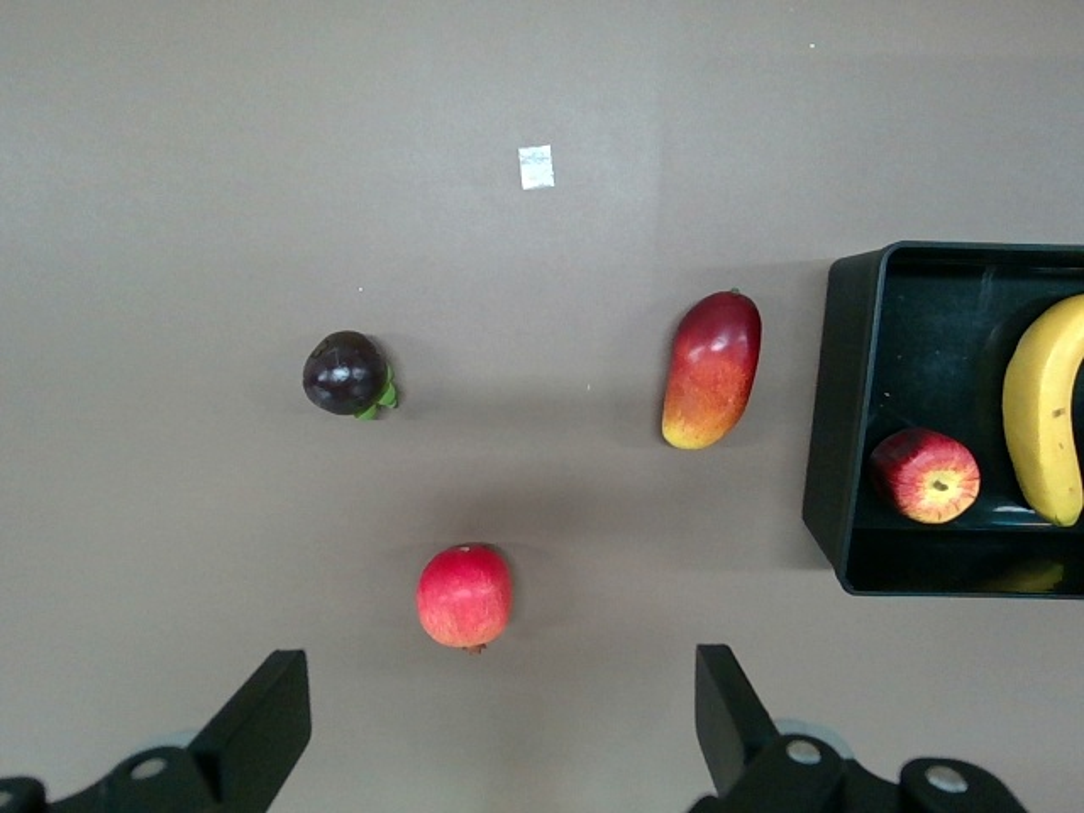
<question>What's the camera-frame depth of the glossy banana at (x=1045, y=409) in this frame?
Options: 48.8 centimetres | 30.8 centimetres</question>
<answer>48.8 centimetres</answer>
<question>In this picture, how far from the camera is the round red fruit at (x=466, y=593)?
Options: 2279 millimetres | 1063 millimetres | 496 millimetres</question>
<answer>496 millimetres</answer>
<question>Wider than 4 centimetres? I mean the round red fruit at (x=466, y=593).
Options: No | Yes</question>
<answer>Yes</answer>
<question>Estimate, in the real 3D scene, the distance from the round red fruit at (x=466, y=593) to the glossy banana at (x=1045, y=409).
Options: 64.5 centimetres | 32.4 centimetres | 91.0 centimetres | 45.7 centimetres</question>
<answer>45.7 centimetres</answer>
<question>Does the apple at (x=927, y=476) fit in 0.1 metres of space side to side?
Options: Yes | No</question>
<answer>Yes</answer>
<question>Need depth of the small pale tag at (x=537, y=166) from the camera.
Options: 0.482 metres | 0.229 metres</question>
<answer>0.482 metres</answer>
